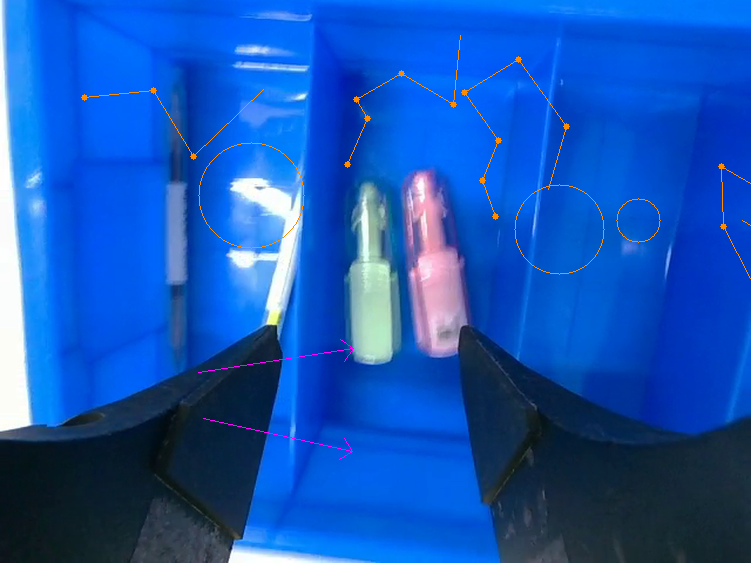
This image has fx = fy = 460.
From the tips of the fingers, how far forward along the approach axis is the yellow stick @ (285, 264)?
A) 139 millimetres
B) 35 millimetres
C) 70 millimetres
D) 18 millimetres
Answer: C
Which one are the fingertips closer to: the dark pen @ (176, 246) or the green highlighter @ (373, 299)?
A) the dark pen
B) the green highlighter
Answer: B
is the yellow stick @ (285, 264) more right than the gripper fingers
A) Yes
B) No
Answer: B
